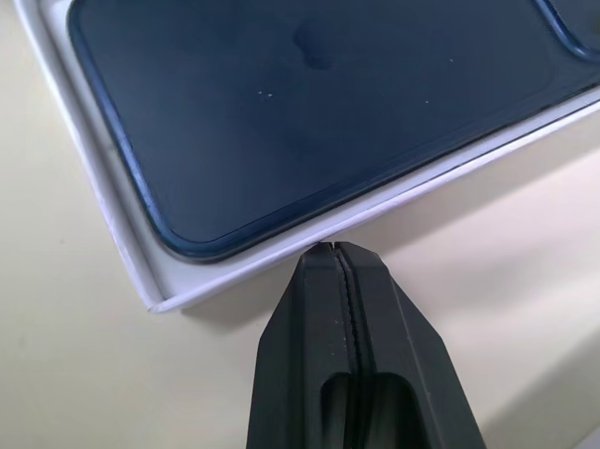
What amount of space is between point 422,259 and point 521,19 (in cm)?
8.2

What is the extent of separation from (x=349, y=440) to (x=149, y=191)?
7.4 centimetres

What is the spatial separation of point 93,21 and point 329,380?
123mm

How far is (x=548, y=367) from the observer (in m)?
0.12

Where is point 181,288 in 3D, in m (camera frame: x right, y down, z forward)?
(-0.030, 0.016, 0.098)

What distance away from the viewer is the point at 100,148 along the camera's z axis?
108 mm

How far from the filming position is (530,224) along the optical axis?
12.6 cm

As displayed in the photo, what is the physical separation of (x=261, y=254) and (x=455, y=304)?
63mm

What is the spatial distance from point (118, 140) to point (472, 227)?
0.11m

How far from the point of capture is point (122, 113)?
0.11 meters

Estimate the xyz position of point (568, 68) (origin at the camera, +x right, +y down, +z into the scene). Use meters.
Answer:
(0.084, -0.049, 0.122)

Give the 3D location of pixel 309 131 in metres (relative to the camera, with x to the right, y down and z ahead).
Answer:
(0.003, -0.026, 0.108)

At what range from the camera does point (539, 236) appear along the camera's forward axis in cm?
12.6

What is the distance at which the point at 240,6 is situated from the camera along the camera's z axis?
0.387 feet

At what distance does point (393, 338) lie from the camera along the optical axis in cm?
6.3

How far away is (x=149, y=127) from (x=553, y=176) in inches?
5.02

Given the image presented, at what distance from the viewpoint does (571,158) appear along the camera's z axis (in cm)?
12.9

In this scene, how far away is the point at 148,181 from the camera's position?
0.10 metres
